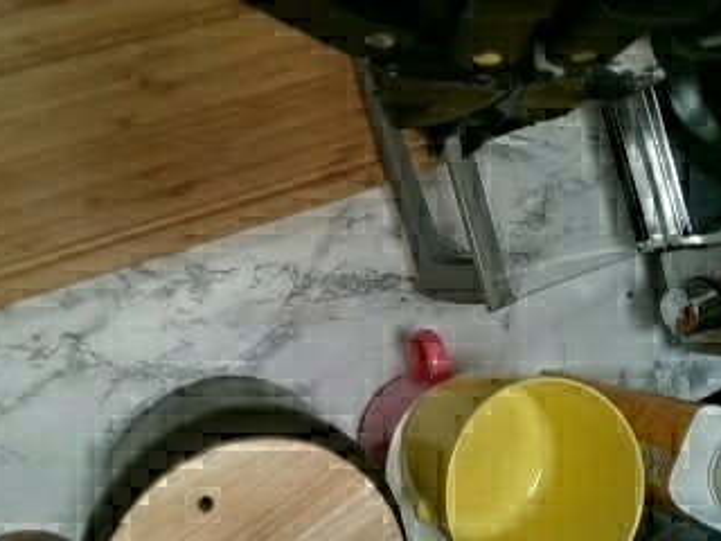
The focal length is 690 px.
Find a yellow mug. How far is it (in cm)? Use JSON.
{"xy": [521, 454], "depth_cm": 39.5}
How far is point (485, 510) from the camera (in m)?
0.390
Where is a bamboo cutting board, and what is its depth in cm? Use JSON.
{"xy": [79, 134], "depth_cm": 44.4}
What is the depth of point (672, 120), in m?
0.503
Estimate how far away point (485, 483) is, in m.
0.391
